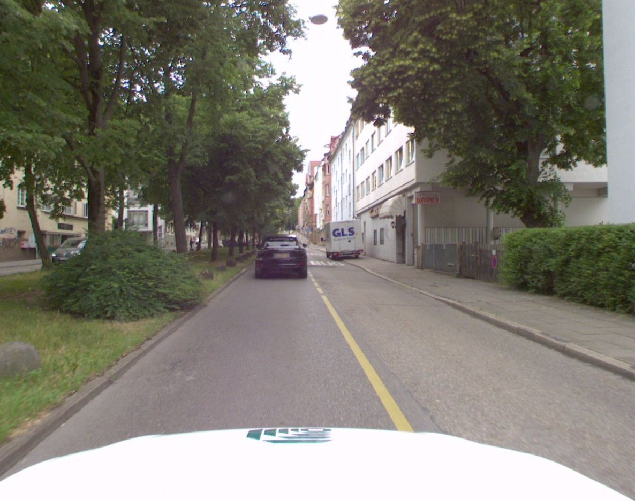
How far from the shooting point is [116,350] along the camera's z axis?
6.04 m

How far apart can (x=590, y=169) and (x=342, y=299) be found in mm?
18310

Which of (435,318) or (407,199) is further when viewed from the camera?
(407,199)

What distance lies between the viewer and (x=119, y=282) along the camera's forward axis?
8662 mm

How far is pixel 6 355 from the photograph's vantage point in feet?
16.2

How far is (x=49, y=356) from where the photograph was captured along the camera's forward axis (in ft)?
17.7

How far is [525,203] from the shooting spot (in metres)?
18.0

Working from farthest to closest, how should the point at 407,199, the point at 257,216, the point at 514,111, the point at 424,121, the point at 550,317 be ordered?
1. the point at 257,216
2. the point at 407,199
3. the point at 514,111
4. the point at 424,121
5. the point at 550,317

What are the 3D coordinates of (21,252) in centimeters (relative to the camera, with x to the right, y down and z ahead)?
(-2069, 15, 3492)

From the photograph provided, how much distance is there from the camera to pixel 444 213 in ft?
91.9

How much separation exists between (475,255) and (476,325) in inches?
381

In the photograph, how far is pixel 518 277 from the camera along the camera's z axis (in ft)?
47.8

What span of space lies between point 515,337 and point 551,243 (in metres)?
5.27

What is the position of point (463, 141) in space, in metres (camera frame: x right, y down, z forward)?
(5.12, -3.81, 18.57)

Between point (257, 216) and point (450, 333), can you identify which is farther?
point (257, 216)

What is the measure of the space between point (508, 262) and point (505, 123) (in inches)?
209

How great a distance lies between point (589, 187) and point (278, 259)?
59.4 feet

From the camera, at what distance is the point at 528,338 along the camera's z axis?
334 inches

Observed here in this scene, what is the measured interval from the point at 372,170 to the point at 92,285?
102ft

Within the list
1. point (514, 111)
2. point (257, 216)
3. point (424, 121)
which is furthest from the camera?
point (257, 216)

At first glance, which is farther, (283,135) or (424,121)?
(283,135)

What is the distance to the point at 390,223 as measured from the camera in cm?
3222

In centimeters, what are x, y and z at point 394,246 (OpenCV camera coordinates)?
(450, -24, 3108)
